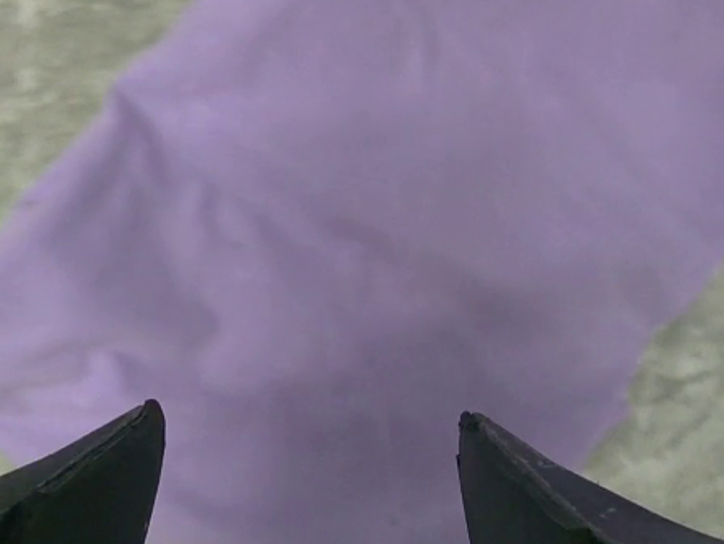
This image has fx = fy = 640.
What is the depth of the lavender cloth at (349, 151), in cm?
25.2
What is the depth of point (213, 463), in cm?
23.8
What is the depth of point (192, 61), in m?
0.235
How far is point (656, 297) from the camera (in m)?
0.264
